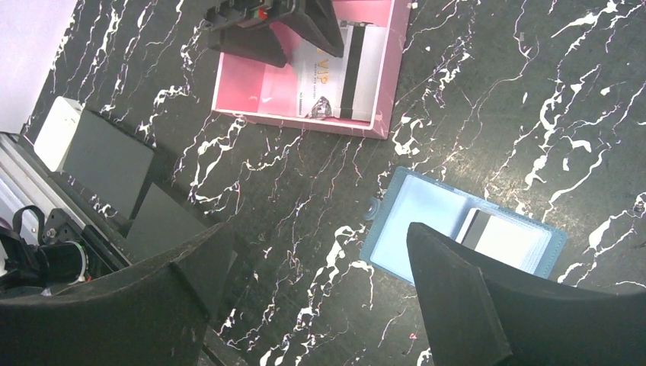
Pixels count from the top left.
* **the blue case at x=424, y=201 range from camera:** 31.5 cm
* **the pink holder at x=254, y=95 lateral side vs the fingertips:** Left
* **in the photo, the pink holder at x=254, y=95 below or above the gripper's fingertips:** Above
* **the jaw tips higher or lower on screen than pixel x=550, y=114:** Lower
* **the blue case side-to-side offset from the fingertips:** Right 10.0 cm
